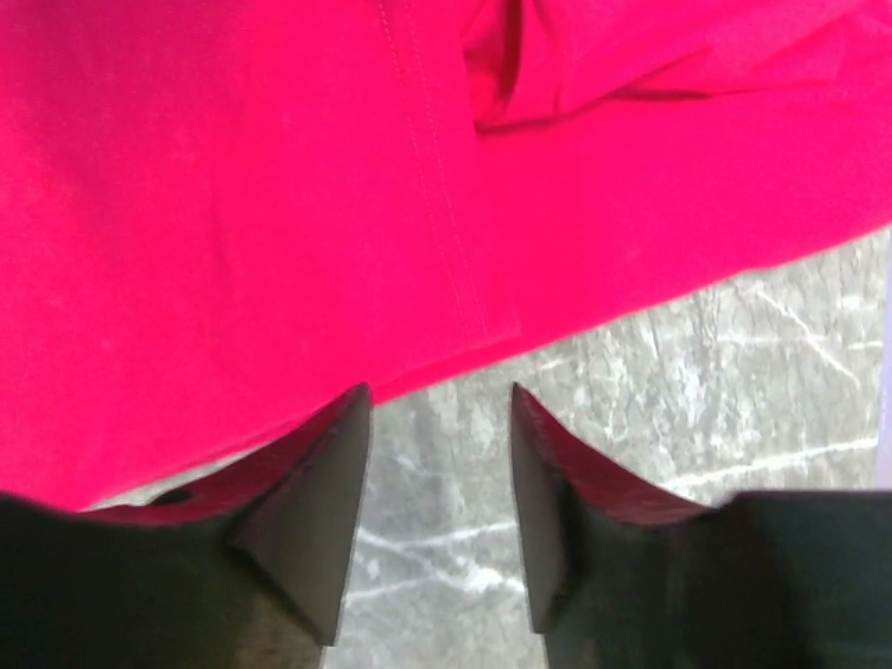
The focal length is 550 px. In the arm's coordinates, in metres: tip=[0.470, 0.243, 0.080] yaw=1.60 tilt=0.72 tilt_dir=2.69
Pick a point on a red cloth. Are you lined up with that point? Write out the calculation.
Red cloth: at (271, 202)
Going straight down, the gripper lands at: (389, 350)
Error right in the picture ≈ -0.036 m
Error up in the picture ≈ 0.052 m
Picture right, in the arm's axes = (cos(yaw), sin(yaw)) = (cos(1.60), sin(1.60)) = (-0.029, 1.000)
Picture up, in the arm's axes = (-sin(yaw), cos(yaw)) = (-1.000, -0.029)
Move = error right · picture right + error up · picture up = -0.036 · (-0.029, 1.000) + 0.052 · (-1.000, -0.029) = (-0.051, -0.038) m
New position = tip + move = (0.470, 0.243) + (-0.051, -0.038) = (0.419, 0.205) m
Length of the move = √((-0.051)² + (-0.038)²) = 0.064 m
Lined up (within 0.02 m)? 0.064 ≥ 0.02, so no
